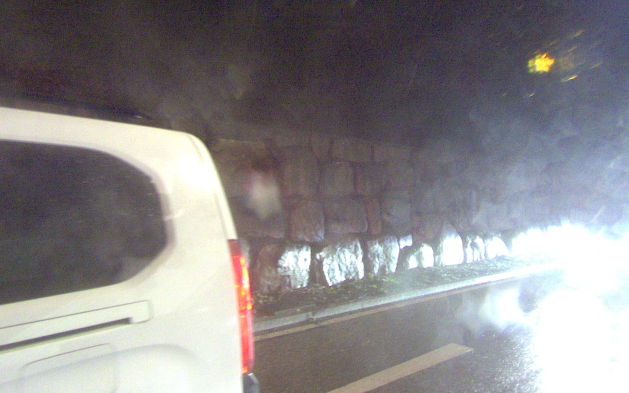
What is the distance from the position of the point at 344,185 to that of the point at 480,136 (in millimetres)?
15508

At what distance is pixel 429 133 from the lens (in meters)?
17.4

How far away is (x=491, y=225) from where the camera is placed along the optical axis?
11.8 metres

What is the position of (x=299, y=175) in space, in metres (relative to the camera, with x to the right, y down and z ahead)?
(-0.25, -0.32, 7.22)

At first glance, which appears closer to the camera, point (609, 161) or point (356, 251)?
point (356, 251)

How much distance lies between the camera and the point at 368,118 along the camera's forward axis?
1507 cm

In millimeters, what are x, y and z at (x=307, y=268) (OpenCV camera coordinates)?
(-118, 1101, 7098)

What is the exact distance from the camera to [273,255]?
263 inches

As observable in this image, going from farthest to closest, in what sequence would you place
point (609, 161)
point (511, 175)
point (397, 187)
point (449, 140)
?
point (609, 161), point (449, 140), point (511, 175), point (397, 187)

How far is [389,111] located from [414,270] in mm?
10914

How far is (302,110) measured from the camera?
1290 cm

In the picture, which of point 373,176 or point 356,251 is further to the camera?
point 373,176

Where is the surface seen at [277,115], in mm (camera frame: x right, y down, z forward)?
(-965, -2069, 11740)

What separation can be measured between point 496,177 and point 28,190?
40.4 ft

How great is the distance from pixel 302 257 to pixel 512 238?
25.2 feet

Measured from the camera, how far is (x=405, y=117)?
18228 mm

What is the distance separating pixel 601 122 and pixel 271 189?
26.2 meters

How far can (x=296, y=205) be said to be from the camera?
284 inches

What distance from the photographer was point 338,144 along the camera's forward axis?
8.06 meters

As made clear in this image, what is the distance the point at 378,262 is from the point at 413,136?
928 centimetres

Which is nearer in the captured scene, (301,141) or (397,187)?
(301,141)

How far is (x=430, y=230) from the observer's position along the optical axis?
9649 millimetres

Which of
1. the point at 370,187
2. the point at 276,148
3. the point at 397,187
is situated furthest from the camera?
the point at 397,187
